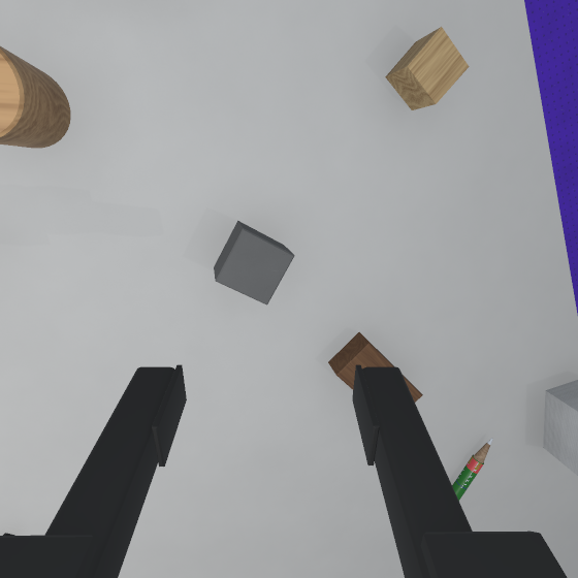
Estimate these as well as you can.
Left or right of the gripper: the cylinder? left
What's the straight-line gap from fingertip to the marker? 32.8 cm
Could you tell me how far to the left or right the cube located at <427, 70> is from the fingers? right: 9.2 cm
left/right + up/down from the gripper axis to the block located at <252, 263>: left: 1.4 cm / up: 0.2 cm
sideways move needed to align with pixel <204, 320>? left: 5.2 cm
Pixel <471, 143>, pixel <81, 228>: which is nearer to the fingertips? pixel <81, 228>
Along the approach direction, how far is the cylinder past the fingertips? 8.2 cm
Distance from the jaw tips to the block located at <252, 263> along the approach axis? 11.0 cm
